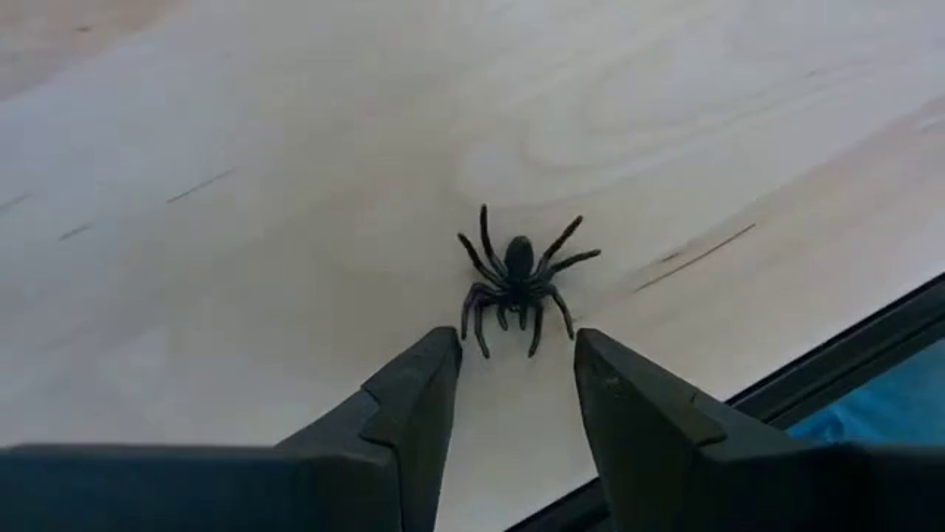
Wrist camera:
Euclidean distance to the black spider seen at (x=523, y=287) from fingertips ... 1.8cm
